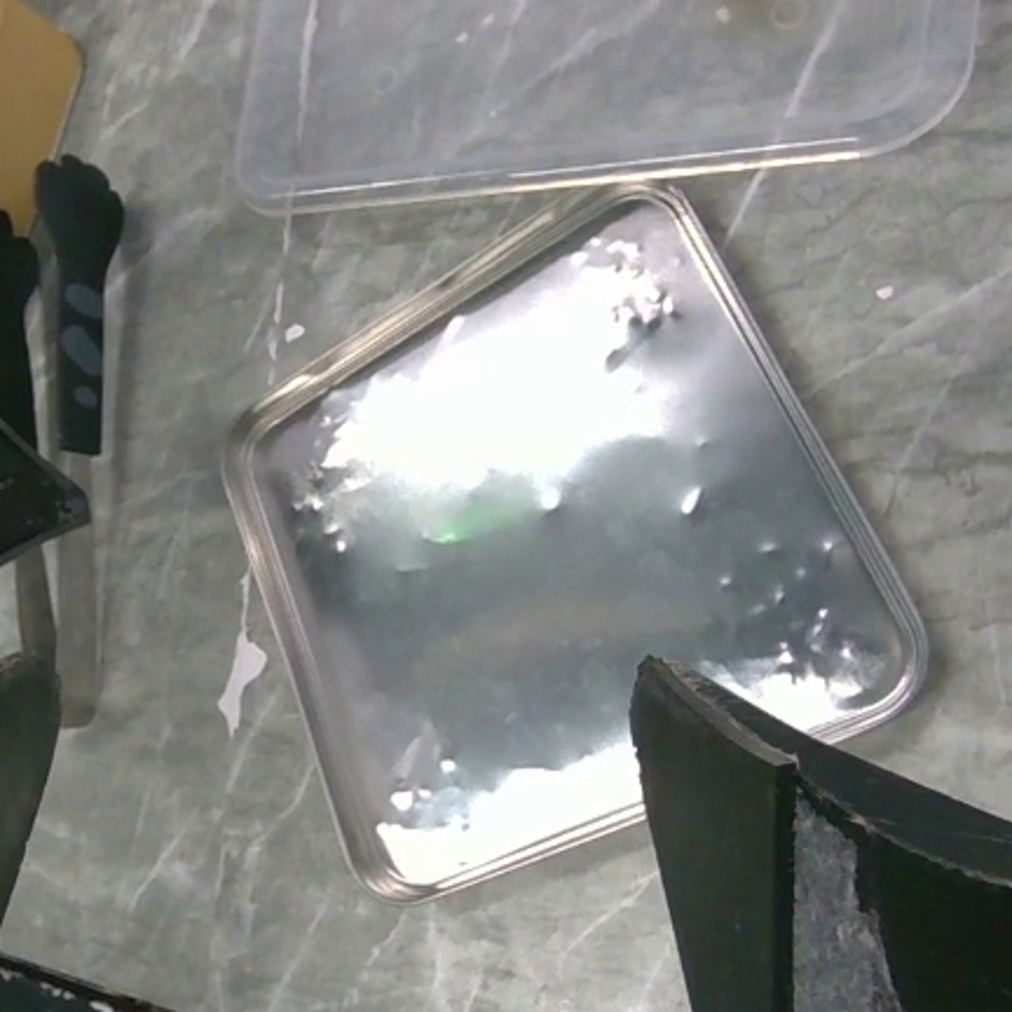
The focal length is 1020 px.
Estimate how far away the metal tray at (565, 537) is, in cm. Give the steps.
Actual size ≈ 19.0 cm
Edge pixels: (280, 641), (814, 426)
Size in pixels = √((814 − 280)² + (641 − 426)²) = 576 px
Distance from the camera = focal length × actual size ÷ size in pixels = 1020 × 19.0 ÷ 576 = 33.6 cm
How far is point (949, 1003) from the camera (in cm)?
6.6
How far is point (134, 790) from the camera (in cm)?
39.3
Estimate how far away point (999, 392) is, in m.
0.266
